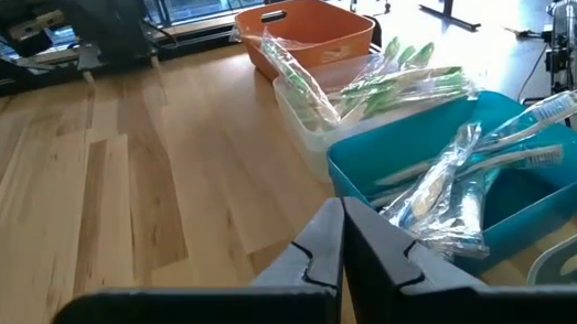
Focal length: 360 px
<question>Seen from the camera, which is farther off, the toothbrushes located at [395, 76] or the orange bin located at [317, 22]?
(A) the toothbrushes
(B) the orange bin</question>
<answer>(B)</answer>
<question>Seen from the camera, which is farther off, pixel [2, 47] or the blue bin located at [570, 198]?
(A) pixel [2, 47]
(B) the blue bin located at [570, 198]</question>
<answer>(A)</answer>
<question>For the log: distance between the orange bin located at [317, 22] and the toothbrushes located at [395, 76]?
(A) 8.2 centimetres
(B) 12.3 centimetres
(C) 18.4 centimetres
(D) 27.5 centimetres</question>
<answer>(D)</answer>
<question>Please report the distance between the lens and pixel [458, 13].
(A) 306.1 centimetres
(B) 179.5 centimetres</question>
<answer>(A)</answer>
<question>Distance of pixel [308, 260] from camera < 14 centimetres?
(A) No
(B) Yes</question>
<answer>(B)</answer>
